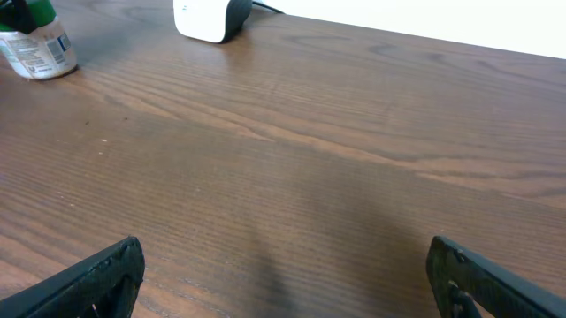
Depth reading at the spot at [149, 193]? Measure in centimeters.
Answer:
About 23.9 cm from the camera.
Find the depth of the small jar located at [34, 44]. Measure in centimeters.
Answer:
Around 31.8 cm.
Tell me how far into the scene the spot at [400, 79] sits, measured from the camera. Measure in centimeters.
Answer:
39.1 cm.
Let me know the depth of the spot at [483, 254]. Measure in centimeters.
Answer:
It's 21.3 cm away.
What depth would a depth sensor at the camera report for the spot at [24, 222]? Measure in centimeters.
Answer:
About 21.6 cm from the camera.
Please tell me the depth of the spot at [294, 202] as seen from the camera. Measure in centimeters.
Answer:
The spot at [294, 202] sits about 24.0 cm away.
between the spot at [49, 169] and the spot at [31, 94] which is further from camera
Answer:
The spot at [31, 94] is further away.
